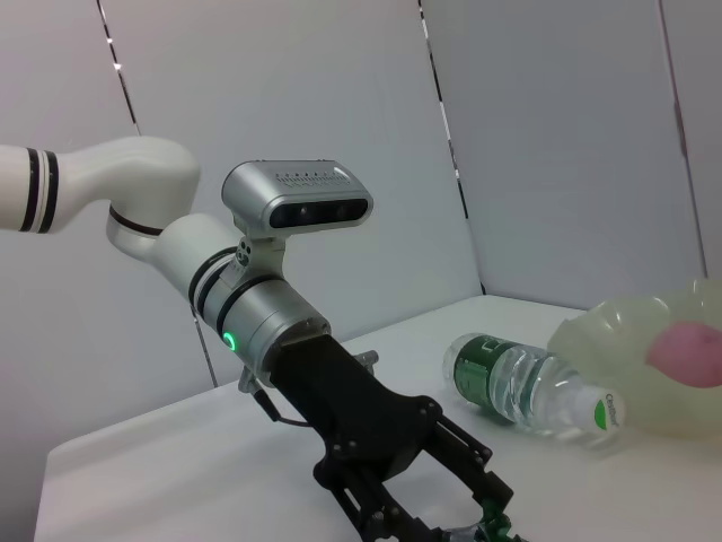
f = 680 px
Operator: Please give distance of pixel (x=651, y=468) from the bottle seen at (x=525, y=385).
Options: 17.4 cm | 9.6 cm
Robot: 9.6 cm
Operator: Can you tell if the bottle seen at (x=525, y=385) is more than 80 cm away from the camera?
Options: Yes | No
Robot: No
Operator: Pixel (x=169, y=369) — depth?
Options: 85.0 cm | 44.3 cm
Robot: 85.0 cm
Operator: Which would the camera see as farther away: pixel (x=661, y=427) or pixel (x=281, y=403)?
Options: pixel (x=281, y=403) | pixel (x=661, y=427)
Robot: pixel (x=281, y=403)
